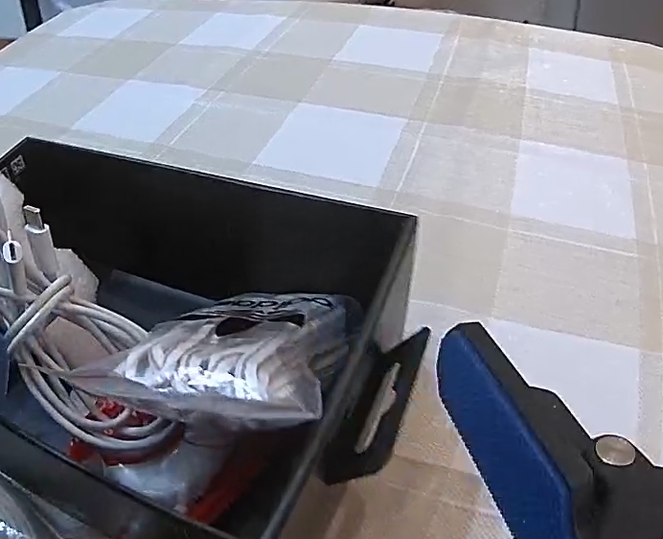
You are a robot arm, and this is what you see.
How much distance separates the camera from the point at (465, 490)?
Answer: Somewhere near 201 millimeters.
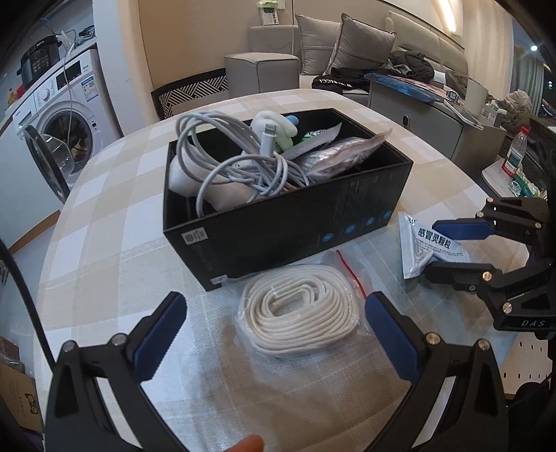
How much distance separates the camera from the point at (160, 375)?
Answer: Somewhere near 111 millimeters.
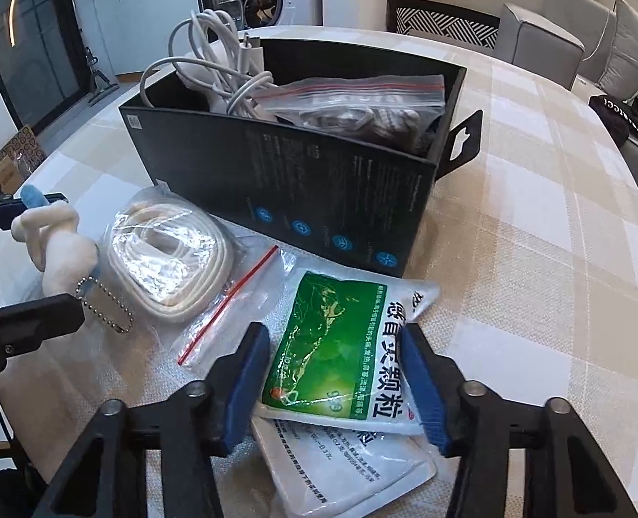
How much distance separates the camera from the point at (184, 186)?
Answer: Somewhere near 168 millimeters.
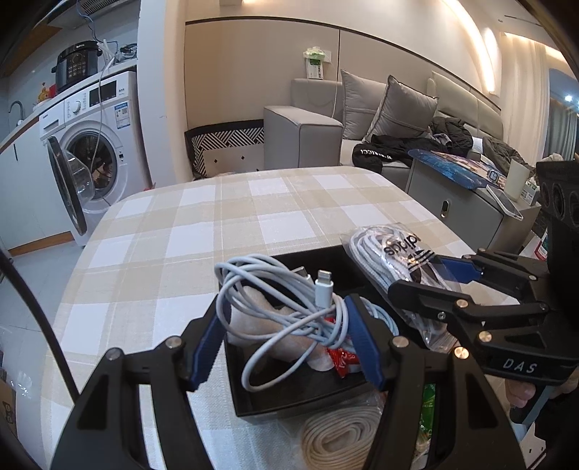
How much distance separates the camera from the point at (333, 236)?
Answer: Somewhere near 329 millimeters.
